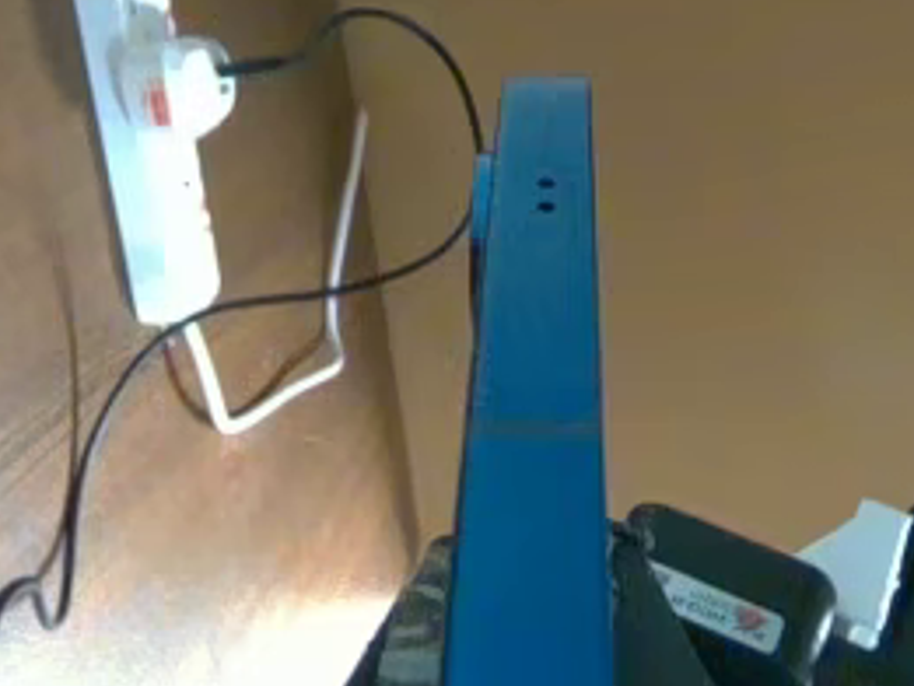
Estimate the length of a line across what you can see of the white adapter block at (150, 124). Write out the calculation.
Real span ≈ 6.7 cm
Endpoints: (98, 135), (228, 109)
Apparent span = √((228 − 98)² + (135 − 109)²) = 133 px
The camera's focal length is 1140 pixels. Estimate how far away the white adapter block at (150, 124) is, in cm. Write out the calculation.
Depth = focal length × real span / apparent span = 1140 × 6.7 / 133 = 57.4 cm
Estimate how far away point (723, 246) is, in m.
0.954
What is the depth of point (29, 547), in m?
0.501
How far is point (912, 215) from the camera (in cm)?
92.0
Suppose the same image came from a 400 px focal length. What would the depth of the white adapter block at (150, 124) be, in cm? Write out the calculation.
Depth = focal length × real span / apparent span = 400 × 6.7 / 133 = 20.2 cm
